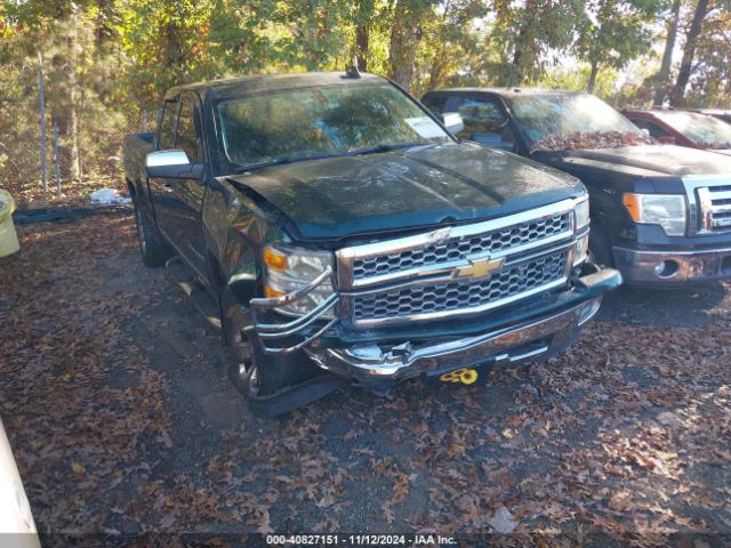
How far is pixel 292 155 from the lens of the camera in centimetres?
404

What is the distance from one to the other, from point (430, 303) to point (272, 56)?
6.02 m

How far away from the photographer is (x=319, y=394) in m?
3.30

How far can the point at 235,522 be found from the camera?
117 inches

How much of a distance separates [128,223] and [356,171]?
580 cm

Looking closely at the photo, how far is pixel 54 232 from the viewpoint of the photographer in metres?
7.86

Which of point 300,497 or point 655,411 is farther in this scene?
point 655,411

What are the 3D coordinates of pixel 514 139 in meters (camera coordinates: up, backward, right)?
(1.32, -6.03, 1.47)

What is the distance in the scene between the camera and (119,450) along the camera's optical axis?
3.52 m

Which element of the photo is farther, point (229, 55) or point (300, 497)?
point (229, 55)

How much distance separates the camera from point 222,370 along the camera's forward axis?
436 cm

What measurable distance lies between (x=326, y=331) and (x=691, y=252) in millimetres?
3182

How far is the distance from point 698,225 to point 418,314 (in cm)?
279

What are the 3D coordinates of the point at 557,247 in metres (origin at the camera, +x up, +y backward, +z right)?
(0.15, -3.46, 1.09)

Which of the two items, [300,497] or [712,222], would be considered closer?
[300,497]

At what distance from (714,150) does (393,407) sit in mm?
5067

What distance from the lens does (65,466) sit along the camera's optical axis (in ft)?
11.2

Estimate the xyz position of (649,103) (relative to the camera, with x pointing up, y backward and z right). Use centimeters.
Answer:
(427, -1531, 710)

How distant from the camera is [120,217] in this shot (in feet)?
28.5

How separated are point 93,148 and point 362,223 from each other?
9355mm

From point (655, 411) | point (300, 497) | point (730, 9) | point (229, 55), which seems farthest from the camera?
point (730, 9)

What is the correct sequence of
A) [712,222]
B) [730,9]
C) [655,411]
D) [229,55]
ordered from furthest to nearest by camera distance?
[730,9] > [229,55] > [712,222] > [655,411]

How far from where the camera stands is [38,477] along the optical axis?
130 inches
